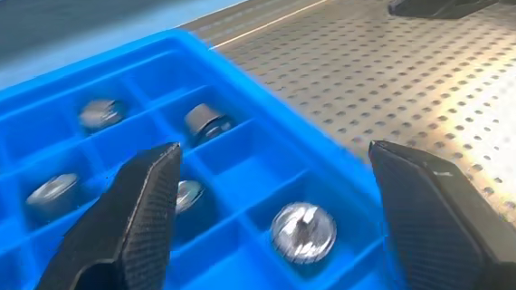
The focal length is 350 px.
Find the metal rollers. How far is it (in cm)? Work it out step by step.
Position in the image: (303, 230)
Endpoints: (280, 212), (327, 254)
Size in the image = sqrt((327 - 280)**2 + (254 - 212)**2) = 63 px
Physical size ~ 3.3 cm
Depth = focal length * physical size / size in the image = 350 * 3.3 / 63 = 18.3 cm
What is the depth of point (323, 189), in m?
0.201
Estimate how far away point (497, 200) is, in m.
0.230
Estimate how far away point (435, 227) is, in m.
0.071
